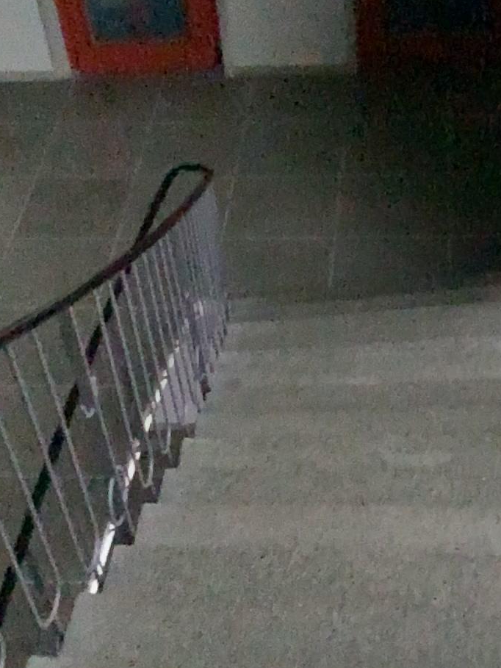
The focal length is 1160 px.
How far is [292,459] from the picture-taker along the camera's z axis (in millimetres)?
3998

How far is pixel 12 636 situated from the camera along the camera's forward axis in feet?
8.52

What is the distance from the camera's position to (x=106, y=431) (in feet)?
10.9

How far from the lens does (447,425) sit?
425 cm

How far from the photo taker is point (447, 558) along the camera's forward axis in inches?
125

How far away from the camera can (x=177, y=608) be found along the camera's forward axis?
2.91 metres
